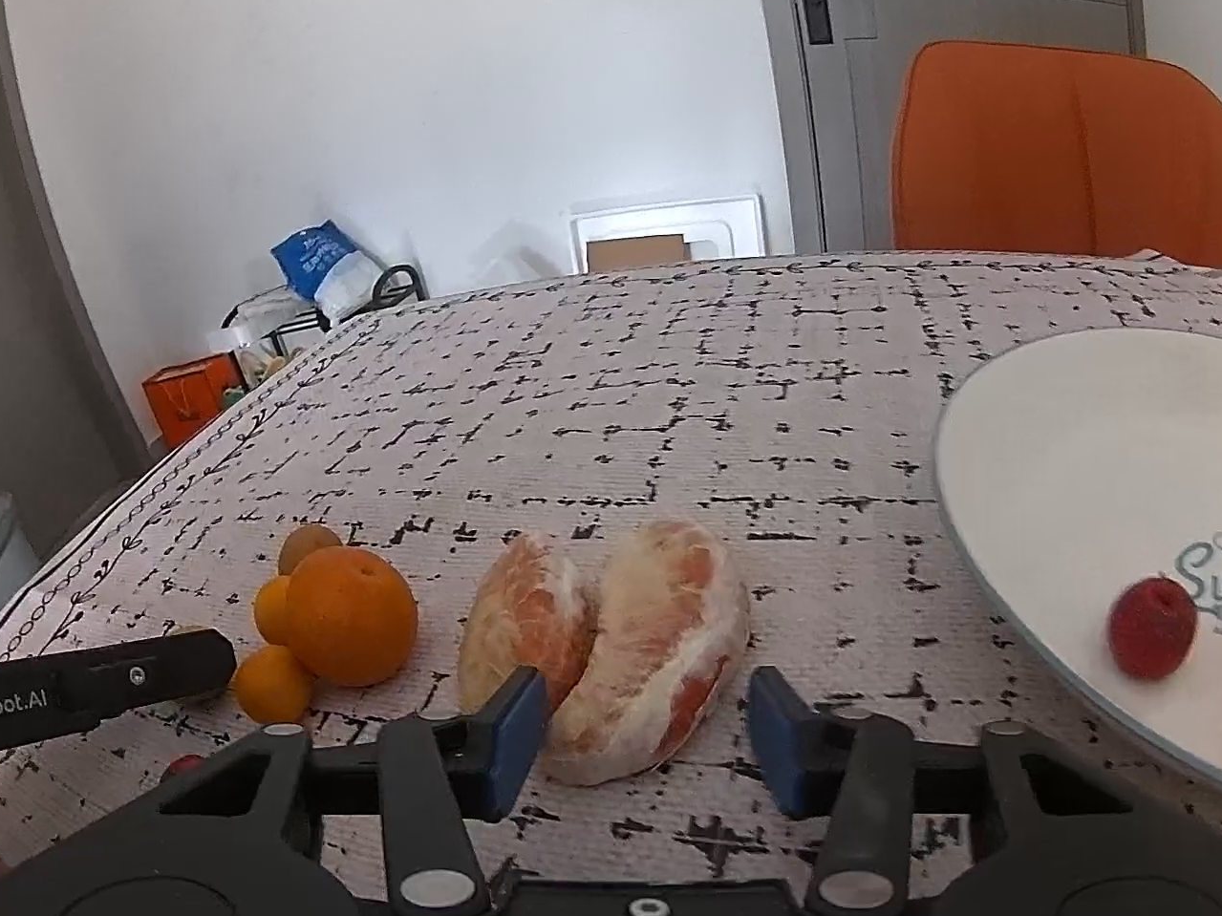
I want a half-size crop that includes the part of the white plate seen at (1098, 462). Which half do I discard, right or left?
(A) right
(B) left
Answer: B
Which half, bottom or top, does the red fruit seen at (1151, 626) occupy after the frame is given a three-quarter turn anticlockwise?
(A) top
(B) bottom
Answer: B
With a barrier placed midway between the red fruit seen at (1151, 626) and the peeled pomelo segment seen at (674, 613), which side of it in the image, left or right, would the arm reach to grab the red fruit seen at (1151, 626)?
(A) left
(B) right
Answer: B
Should I advise someone starting from the orange seen at (350, 605) to search to the right in the image for the peeled pomelo segment?
(A) yes
(B) no
Answer: A
Suppose a robot must pull the orange seen at (350, 605), not push it, so it lines up with the image centre. Which side of the orange seen at (350, 605) should the gripper hold, right or left?
(A) right
(B) left
Answer: A
